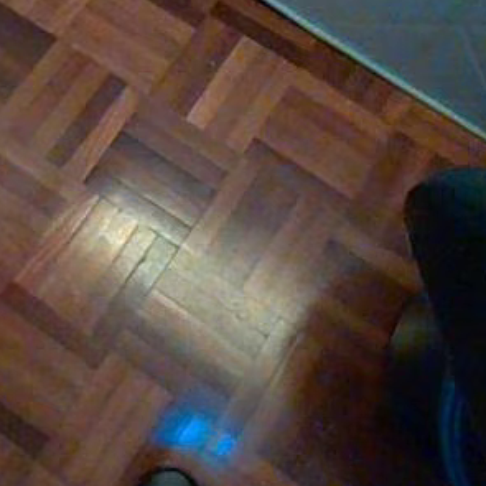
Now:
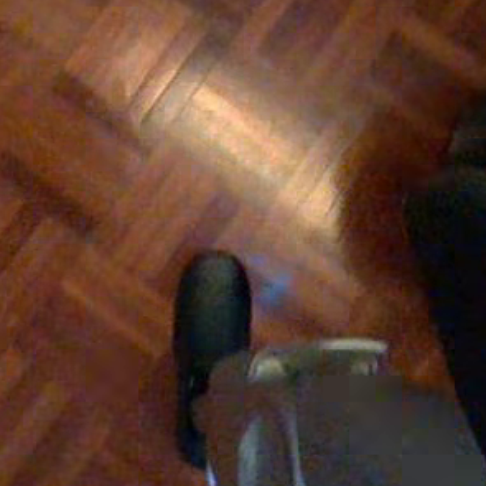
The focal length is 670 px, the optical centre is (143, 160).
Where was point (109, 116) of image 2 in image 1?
[59, 326]
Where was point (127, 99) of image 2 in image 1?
[77, 309]
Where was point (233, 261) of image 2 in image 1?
[185, 477]
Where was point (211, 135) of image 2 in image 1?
[161, 342]
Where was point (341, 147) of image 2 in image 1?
[287, 353]
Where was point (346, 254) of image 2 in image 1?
[299, 464]
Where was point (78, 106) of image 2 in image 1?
[28, 316]
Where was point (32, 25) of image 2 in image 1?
out of view
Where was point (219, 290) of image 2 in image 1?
out of view
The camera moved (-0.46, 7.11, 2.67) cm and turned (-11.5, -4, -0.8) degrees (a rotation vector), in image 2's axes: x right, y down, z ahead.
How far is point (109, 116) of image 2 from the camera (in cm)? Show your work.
In image 1: (59, 326)
Lens distortion: small
Corrected for the turn = (59, 326) rotated by (11.5, 4, 0.8) degrees = (107, 187)
Shift in y = 187 - 116 = 71 px
Pixels from centre = 187 - 160 = 27 px
Depth = (focal length * move down - pixels from centre * move ahead) / shift = (670 * 7.11 - 27 * 2.67) / 71 = (4763.7 - 72.09) / 71 = 4691.61 / 71 = 66.1 cm
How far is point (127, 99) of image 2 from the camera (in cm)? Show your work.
In image 1: (77, 309)
Lens distortion: small
Corrected for the turn = (77, 309) rotated by (11.5, 4, 0.8) degrees = (124, 171)
Shift in y = 171 - 99 = 72 px
Pixels from centre = 171 - 160 = 11 px
Depth = (focal length * move down - pixels from centre * move ahead) / shift = (670 * 7.11 - 11 * 2.67) / 72 = (4763.7 - 29.37) / 72 = 4734.33 / 72 = 65.8 cm
